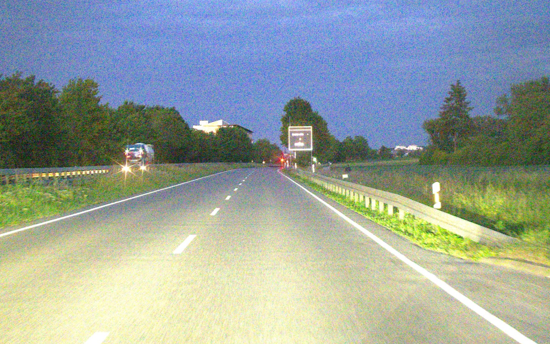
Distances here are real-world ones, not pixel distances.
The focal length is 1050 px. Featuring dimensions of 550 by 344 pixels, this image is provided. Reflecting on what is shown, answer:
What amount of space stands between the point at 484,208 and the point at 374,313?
16395 mm

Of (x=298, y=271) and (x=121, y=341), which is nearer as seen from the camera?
(x=121, y=341)

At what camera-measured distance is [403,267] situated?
14936 mm

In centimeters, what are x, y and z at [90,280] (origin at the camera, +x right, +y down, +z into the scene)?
(-224, 131, 1281)

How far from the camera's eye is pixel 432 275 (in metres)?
13.8

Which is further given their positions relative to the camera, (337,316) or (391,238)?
(391,238)

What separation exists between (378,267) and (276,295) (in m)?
3.57

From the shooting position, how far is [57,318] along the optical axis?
391 inches

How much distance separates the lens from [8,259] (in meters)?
15.1

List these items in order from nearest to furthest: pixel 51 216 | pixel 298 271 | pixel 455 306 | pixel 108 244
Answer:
pixel 455 306, pixel 298 271, pixel 108 244, pixel 51 216

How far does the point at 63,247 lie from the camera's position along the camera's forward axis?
17.3 meters

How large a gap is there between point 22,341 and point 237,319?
2.16 m

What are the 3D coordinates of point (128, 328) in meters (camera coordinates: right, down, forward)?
(-1.31, 1.39, 9.38)

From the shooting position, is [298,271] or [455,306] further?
[298,271]

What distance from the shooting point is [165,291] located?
473 inches

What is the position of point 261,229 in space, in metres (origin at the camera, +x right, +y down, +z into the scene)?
(-0.30, 1.22, 22.30)

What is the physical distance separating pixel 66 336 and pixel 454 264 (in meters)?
7.76

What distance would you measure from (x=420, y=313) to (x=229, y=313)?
1.89m

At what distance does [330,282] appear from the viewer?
1300cm

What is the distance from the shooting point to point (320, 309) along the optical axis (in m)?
10.7

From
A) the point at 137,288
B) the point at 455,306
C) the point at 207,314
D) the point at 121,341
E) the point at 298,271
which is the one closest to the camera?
the point at 121,341

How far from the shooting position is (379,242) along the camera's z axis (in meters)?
19.3

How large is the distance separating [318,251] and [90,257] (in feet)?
12.6
